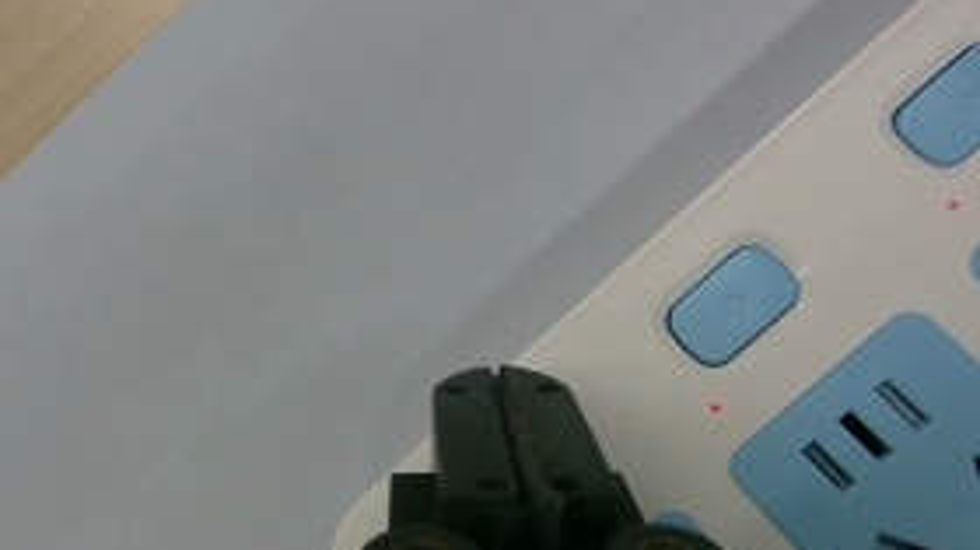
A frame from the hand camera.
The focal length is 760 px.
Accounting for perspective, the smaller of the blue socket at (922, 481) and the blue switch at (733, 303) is the blue switch.
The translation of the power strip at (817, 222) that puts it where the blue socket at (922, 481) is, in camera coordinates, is 1.0 cm to the right, 3.6 cm down and 0.8 cm back.
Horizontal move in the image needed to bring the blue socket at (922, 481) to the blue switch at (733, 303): left.
